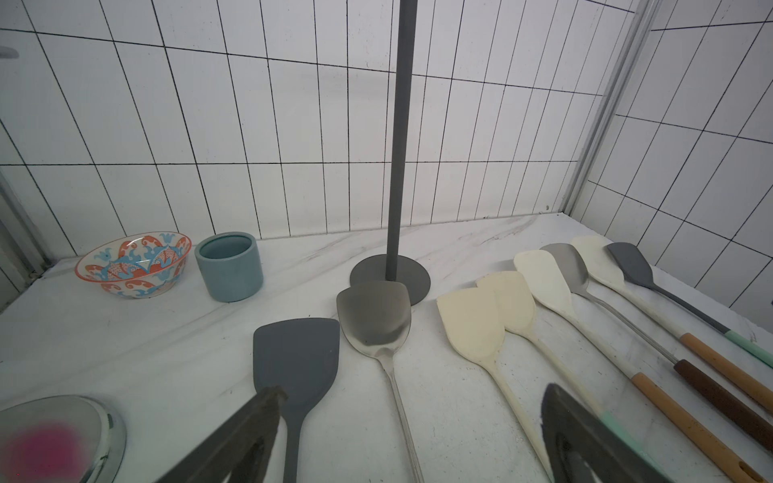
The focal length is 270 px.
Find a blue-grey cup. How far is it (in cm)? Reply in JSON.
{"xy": [232, 264], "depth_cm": 35.9}
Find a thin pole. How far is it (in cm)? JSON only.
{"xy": [406, 34], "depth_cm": 29.0}
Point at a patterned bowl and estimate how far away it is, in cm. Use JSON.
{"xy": [135, 265], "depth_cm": 39.9}
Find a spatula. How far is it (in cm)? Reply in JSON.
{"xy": [294, 346], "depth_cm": 30.4}
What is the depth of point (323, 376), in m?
0.29
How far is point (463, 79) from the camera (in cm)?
55.7
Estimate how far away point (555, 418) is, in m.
0.08
